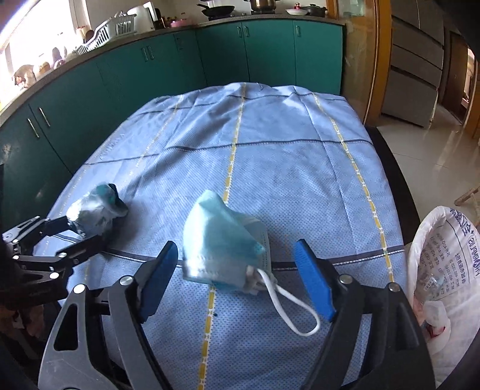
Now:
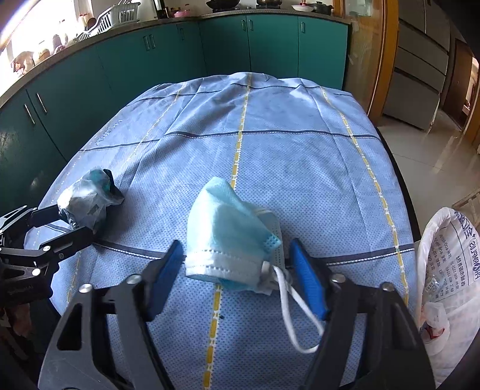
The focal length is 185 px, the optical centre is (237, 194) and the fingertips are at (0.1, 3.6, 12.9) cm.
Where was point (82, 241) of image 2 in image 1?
[93, 249]
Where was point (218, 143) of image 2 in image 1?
[213, 156]
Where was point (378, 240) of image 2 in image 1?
[364, 243]
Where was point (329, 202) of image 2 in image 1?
[316, 209]
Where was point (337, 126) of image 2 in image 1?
[327, 133]
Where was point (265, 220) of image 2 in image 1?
[251, 229]
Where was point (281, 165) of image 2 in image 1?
[271, 175]
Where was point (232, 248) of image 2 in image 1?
[221, 254]
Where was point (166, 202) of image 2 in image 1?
[167, 213]
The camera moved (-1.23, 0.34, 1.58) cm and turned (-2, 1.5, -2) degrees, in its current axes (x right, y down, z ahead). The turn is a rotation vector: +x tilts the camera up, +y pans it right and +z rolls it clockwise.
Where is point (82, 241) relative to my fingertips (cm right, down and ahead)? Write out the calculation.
Match in image 1: (93, 249)
Lens distortion: too large to triangulate
Depth ≈ 10.9 cm
Right of the camera ≈ -12.8 cm
Down from the camera ≈ 3.9 cm
From the fingertips = (right, down, depth) − fingertips = (-12.8, 3.9, 10.9) − (0.1, 3.6, 12.9) = (-12.9, 0.3, -2.0) cm
Between the fingers? no
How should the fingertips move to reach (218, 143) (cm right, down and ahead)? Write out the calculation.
Match in image 1: (213, 156)
Lens distortion: small
With the camera's turn undone = (213, 156) rotated by (2, -1.5, 2) degrees = (209, 148)
Shift in x = 209 − 218 = -9 px, too small to triangulate
Depth ≈ 21.9 cm
Right of the camera ≈ -2.3 cm
Down from the camera ≈ -6.2 cm
From the fingertips = (right, down, depth) − fingertips = (-2.3, -6.2, 21.9) − (0.1, 3.6, 12.9) = (-2.4, -9.8, 9.0) cm
Between the fingers? no
